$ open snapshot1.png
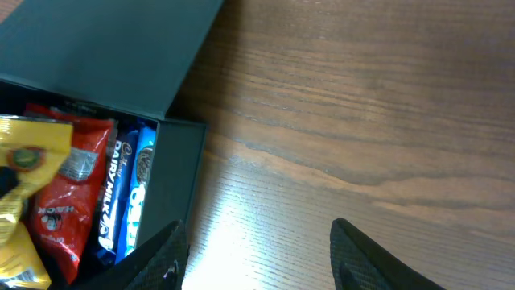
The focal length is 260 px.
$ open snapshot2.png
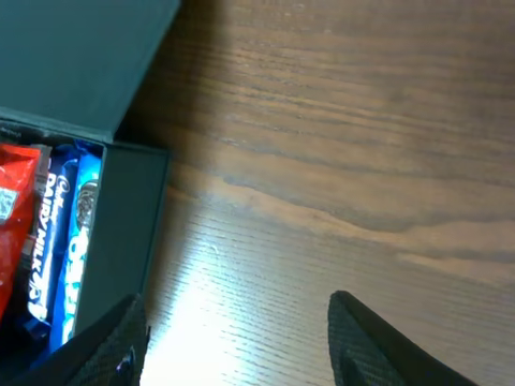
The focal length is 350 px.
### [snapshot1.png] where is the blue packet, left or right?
Left.

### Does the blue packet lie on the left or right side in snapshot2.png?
Left.

